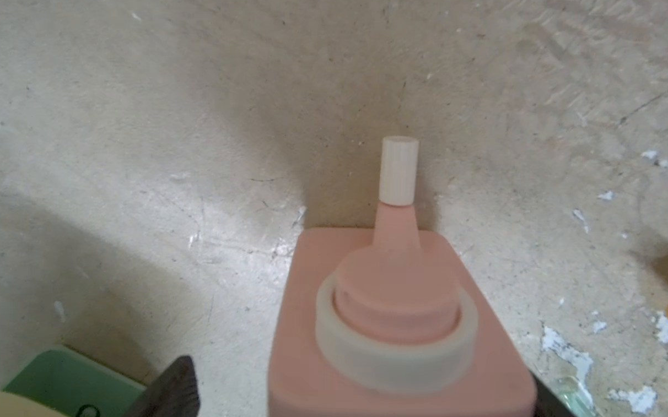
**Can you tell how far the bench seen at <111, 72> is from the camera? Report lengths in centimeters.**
~12.4 centimeters

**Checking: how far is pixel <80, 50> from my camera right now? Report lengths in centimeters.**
~12.2 centimeters

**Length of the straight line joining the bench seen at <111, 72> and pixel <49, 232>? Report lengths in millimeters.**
~63 millimeters

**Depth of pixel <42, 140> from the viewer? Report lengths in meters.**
~0.132 meters

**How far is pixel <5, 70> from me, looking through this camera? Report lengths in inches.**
~4.9 inches

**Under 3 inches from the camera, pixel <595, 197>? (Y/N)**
N

